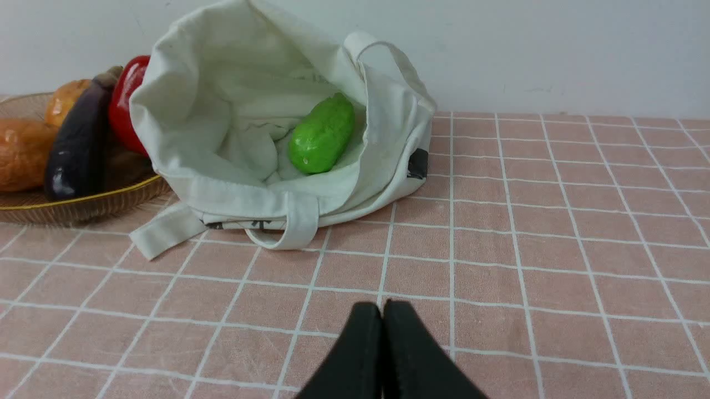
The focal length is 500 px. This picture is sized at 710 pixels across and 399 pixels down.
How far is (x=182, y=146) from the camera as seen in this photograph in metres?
0.360

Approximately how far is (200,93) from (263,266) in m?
0.145

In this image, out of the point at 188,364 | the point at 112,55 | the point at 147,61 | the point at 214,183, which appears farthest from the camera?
the point at 112,55

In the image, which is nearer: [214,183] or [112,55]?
[214,183]

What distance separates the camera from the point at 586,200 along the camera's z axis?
40.0 centimetres

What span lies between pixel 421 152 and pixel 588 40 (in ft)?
0.793

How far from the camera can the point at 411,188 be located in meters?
0.376

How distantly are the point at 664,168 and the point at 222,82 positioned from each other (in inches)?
15.16

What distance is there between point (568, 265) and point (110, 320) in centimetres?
29.1

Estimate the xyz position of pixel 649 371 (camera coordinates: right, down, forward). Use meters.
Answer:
(0.158, 0.089, 0.270)

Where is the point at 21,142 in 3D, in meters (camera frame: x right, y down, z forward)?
(-0.265, -0.050, 0.402)

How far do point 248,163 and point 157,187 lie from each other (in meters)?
0.073

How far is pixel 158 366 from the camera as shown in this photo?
27.1 cm

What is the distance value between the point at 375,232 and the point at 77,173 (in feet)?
0.732

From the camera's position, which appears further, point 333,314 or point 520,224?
point 520,224

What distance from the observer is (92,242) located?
358mm

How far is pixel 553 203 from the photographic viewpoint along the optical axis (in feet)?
1.301

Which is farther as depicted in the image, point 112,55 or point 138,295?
point 112,55

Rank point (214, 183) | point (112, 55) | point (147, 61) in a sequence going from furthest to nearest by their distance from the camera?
point (112, 55) → point (147, 61) → point (214, 183)

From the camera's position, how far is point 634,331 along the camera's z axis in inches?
11.50

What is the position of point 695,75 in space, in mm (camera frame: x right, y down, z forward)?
(339, -129, 500)

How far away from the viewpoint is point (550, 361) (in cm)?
27.4

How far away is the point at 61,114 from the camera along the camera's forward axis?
0.434 meters
